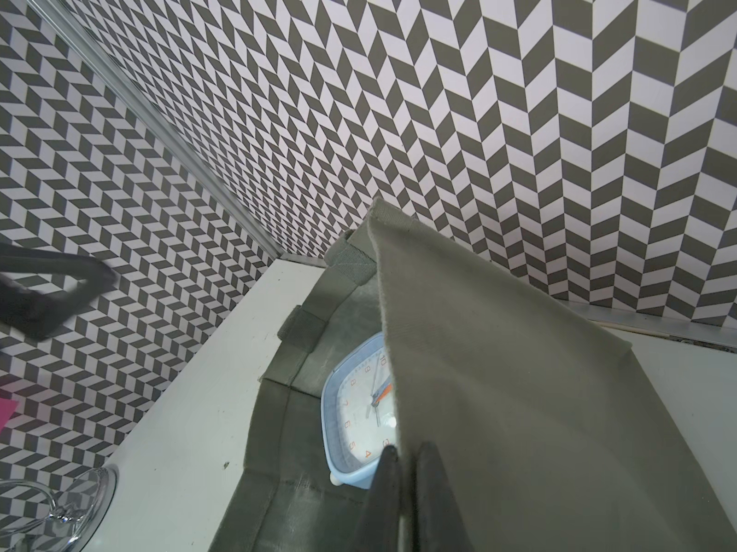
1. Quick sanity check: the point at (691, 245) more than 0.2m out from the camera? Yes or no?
Yes.
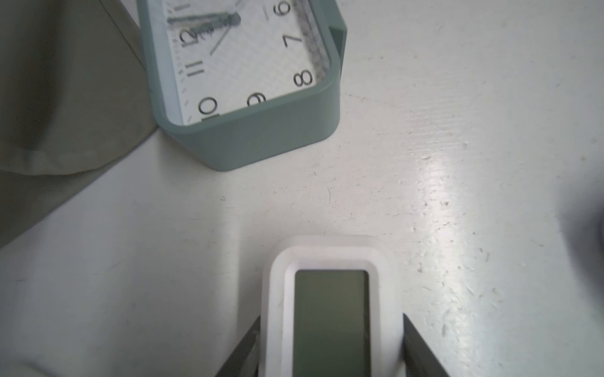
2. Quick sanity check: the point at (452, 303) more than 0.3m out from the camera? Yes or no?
No.
